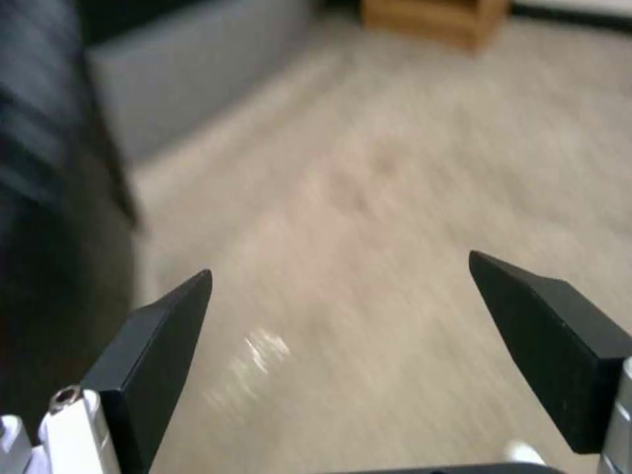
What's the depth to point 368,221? 22.4 in.
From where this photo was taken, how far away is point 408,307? 18.1 in.
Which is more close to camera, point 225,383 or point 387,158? Point 225,383.
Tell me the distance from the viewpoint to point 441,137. 28.2 in.
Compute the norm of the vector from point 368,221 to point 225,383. 12.0 in.
